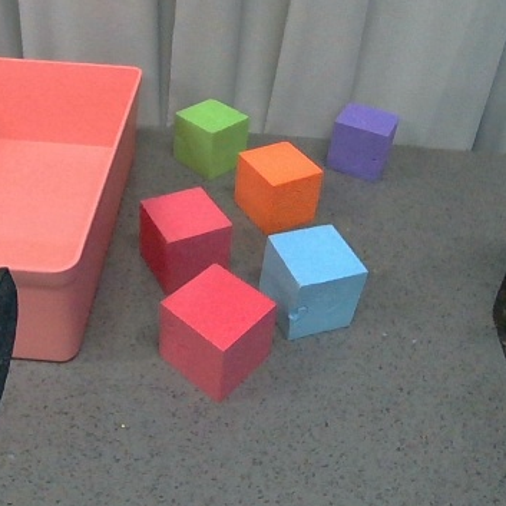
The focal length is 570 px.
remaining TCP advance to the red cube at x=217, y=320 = 21.0 centimeters
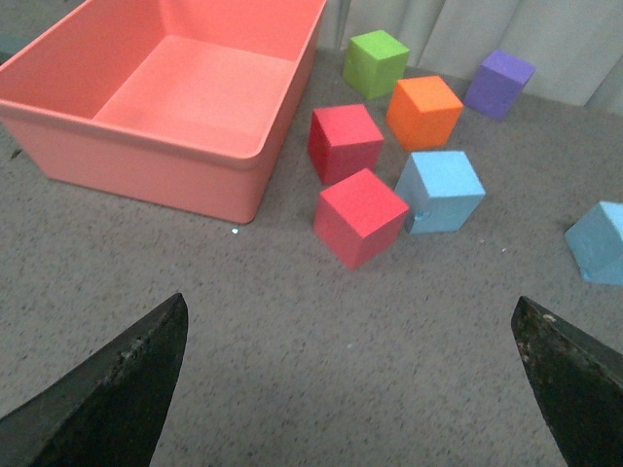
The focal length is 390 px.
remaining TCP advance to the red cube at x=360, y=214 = 22.2 centimeters
